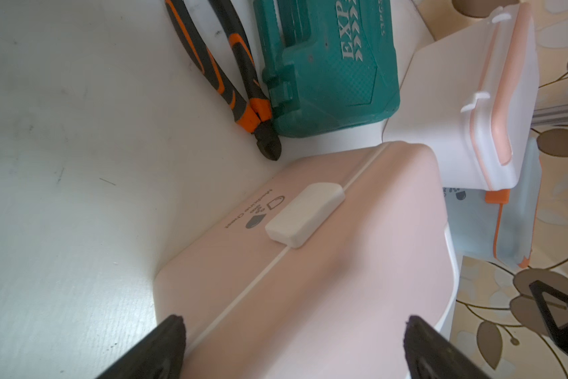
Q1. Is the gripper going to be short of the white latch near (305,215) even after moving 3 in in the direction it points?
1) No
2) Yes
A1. 1

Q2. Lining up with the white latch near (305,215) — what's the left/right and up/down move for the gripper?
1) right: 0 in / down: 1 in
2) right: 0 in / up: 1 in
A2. 2

